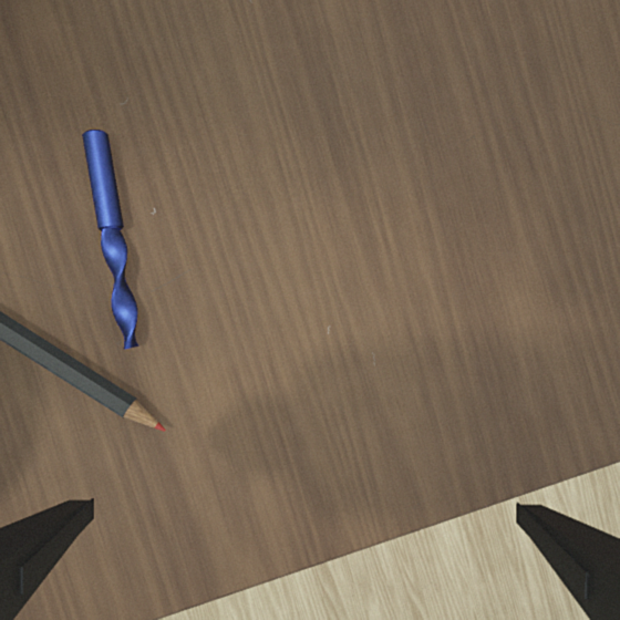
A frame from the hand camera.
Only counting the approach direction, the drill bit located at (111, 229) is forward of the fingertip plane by 48 mm.
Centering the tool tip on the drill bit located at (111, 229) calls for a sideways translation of 67 mm left.
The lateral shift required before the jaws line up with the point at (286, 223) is 7 mm left.
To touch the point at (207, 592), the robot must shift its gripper 36 mm left, 56 mm down and 54 mm forward.
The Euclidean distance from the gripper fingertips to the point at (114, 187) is 123 mm.
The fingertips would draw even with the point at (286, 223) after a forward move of 59 mm.
